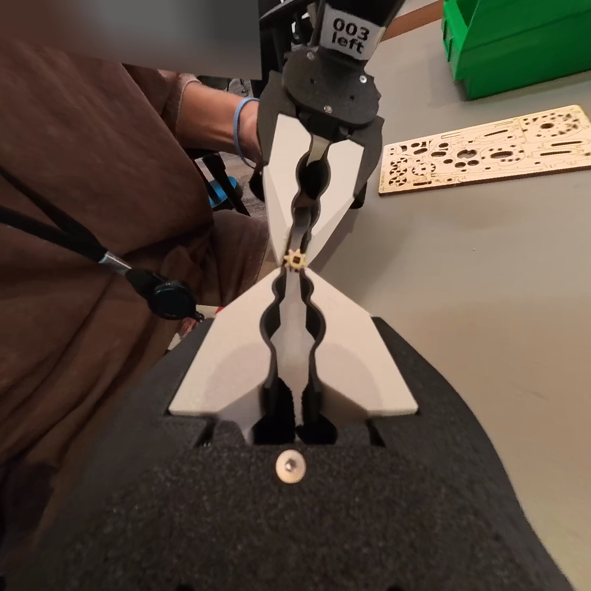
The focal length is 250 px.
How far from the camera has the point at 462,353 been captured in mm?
151

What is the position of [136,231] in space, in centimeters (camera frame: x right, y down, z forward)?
(-15.1, -6.1, 23.5)

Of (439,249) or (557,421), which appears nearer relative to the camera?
(557,421)

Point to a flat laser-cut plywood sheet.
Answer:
(486, 150)

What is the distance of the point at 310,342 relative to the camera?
0.189 m

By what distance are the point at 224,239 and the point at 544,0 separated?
39.3 cm

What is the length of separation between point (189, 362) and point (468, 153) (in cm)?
30.6

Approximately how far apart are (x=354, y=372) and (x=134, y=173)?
264 mm

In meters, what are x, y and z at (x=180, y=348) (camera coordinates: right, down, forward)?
(-0.038, 0.018, 0.082)

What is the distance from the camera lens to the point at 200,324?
9.2cm

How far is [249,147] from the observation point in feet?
0.856

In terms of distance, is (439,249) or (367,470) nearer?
(367,470)

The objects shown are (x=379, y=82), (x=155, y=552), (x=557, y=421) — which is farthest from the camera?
(x=379, y=82)

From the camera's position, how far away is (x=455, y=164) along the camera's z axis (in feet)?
0.778

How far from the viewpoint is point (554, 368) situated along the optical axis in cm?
13.2

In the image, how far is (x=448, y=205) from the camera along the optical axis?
0.713 feet

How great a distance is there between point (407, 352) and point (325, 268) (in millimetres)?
151

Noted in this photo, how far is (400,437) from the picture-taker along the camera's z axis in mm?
58
